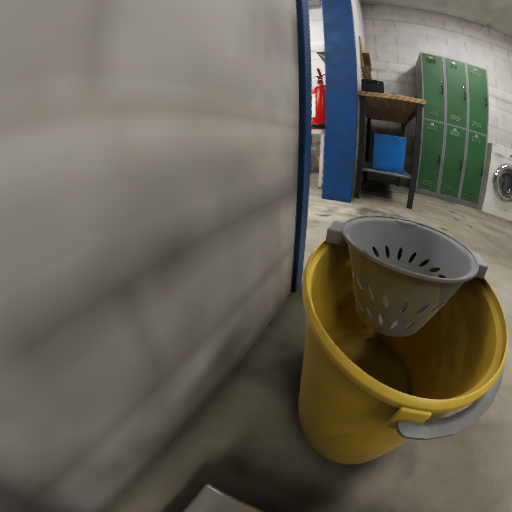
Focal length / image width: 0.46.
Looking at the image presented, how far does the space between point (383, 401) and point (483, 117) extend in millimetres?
3317

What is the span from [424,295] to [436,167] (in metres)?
2.849

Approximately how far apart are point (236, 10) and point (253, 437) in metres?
0.645

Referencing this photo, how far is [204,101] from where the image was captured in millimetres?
218

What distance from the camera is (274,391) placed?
39.0 centimetres

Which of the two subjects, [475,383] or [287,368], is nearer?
[475,383]

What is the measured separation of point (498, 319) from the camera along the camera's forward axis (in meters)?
0.168

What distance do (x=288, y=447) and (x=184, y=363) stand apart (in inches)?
8.60

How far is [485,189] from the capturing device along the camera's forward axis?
172.3cm

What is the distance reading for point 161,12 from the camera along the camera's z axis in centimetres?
12.3

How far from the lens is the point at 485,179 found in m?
1.711

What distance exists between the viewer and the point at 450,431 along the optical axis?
3.70 inches

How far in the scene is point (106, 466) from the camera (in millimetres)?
166

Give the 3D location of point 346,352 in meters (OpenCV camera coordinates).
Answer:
(0.198, 0.211, 0.461)

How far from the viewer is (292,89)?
1.322 ft

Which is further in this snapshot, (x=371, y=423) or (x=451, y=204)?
(x=451, y=204)

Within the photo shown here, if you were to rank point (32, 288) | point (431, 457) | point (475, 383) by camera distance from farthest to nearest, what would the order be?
point (431, 457) → point (475, 383) → point (32, 288)

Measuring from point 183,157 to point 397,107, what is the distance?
86.86 inches

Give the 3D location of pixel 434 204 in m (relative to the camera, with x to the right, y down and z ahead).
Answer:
(1.802, -0.520, 1.866)

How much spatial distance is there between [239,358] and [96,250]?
377mm

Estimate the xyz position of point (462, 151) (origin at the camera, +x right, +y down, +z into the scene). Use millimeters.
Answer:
(2386, -1207, 1787)

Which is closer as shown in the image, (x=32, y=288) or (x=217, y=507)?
(x=32, y=288)

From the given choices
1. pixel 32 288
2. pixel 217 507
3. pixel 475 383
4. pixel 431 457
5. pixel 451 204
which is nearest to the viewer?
pixel 32 288
